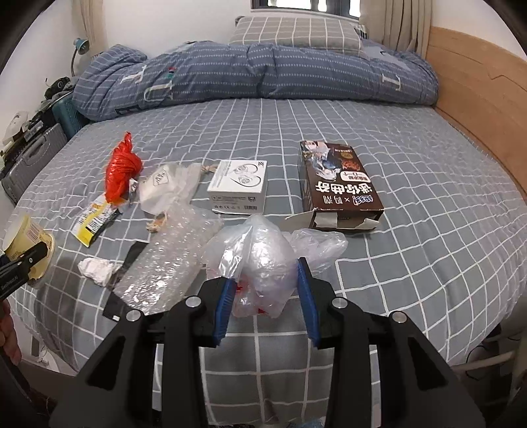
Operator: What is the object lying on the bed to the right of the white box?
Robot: It is a dark box with printed pictures and lettering on it.
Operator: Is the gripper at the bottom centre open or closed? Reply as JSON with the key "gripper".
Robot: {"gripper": "open"}
Operator: What's the minimum gripper opening that fits around the white box near (239, 188) (centimetres)?
Robot: approx. 7.5 centimeters
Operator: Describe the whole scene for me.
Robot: A bed covered with a grey checked sheet has a folded blue cover and a pillow at its far end. Crumpled plastic, wrappers and a couple of boxes are scattered over the sheet. Black gripper parts reach in from the bottom of the picture.
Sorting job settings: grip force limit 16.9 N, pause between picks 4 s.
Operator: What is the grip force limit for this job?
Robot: The grip force limit is 16.9 N.
